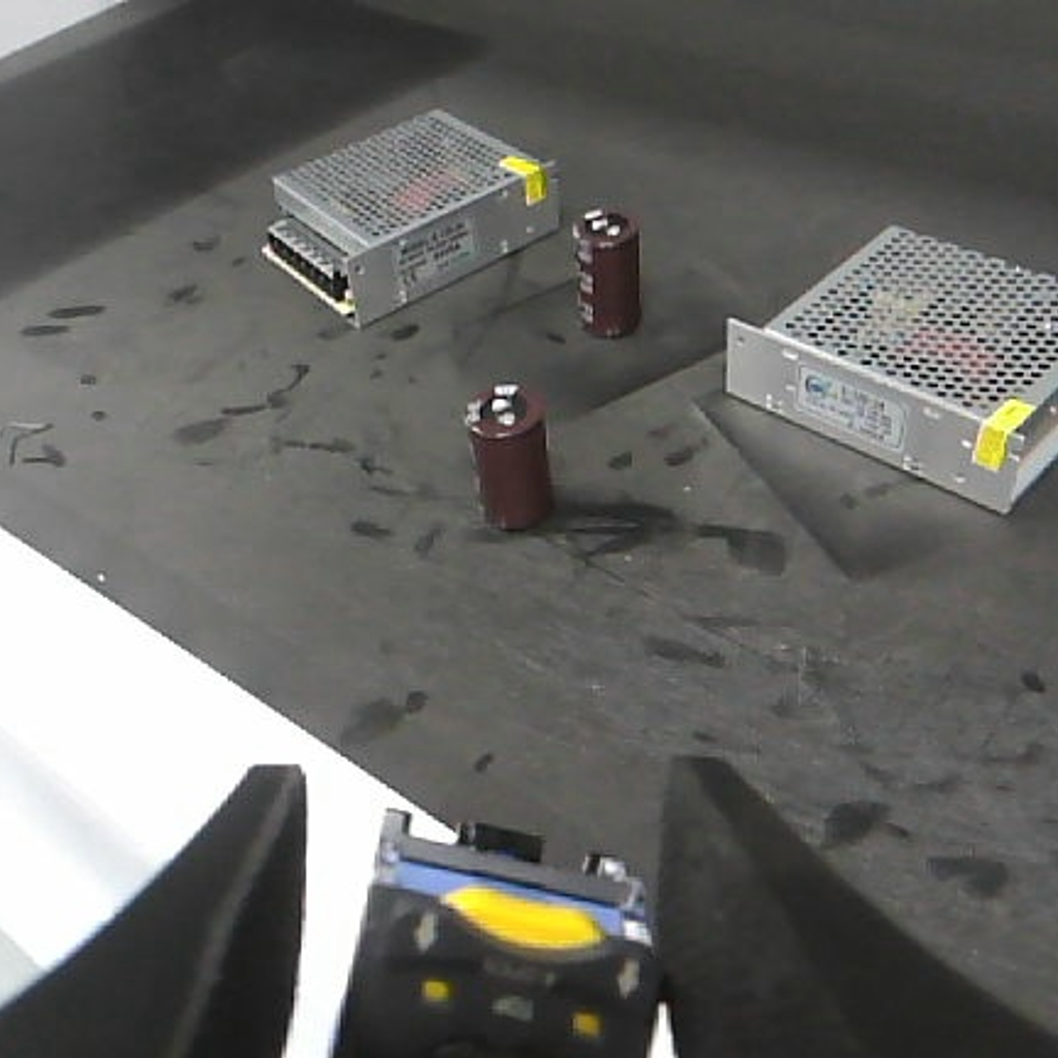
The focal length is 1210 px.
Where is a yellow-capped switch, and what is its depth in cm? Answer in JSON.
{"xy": [517, 919], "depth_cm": 11.0}
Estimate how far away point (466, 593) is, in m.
0.454
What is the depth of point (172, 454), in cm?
54.0
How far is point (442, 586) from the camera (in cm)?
45.9
